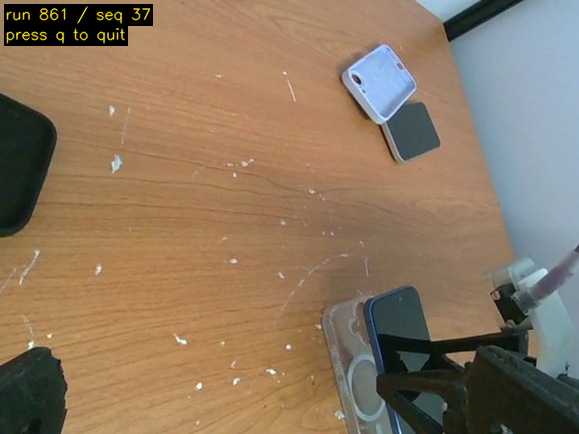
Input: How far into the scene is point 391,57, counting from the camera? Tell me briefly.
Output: The camera sees point 391,57 at a depth of 61.4 cm.
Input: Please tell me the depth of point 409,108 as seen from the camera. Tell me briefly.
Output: Measured from the camera, point 409,108 is 61.7 cm away.
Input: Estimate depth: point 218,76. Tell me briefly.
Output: Point 218,76 has a depth from the camera of 37.6 cm.
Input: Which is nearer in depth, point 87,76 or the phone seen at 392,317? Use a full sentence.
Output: From the camera's viewpoint, the closer of point 87,76 and the phone seen at 392,317 is point 87,76.
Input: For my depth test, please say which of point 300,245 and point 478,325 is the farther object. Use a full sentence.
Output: Of point 300,245 and point 478,325, the one sitting further away is point 478,325.
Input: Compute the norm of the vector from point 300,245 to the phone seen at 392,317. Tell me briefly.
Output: Straight-line distance, point 300,245 to the phone seen at 392,317: 9.5 cm.
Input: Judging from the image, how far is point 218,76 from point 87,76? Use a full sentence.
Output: The direct distance between point 218,76 and point 87,76 works out to 11.9 cm.
